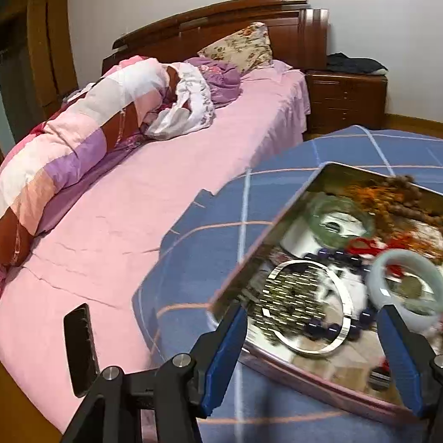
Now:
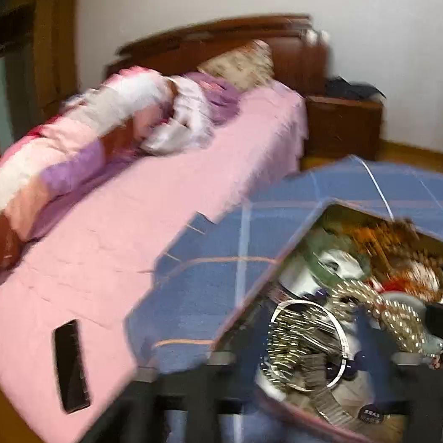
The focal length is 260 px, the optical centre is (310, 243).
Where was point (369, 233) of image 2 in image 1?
[369, 193]
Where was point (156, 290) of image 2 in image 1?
[159, 264]
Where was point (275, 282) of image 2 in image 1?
[277, 245]
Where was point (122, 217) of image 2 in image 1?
[128, 201]
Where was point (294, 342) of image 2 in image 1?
[295, 302]
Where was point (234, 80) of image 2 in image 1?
[234, 62]
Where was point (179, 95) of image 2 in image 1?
[179, 80]
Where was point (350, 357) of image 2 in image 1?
[355, 316]
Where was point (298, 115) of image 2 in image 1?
[301, 92]
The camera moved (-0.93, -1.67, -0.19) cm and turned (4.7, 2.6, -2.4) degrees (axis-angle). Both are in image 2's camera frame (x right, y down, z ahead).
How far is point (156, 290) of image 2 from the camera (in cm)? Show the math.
Same point in image 1: (159, 264)
Lens distortion: too large to triangulate
Estimated depth ≈ 25.1 cm
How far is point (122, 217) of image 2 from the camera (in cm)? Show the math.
Same point in image 1: (128, 201)
Lens distortion: too large to triangulate
Estimated depth ≈ 51.1 cm
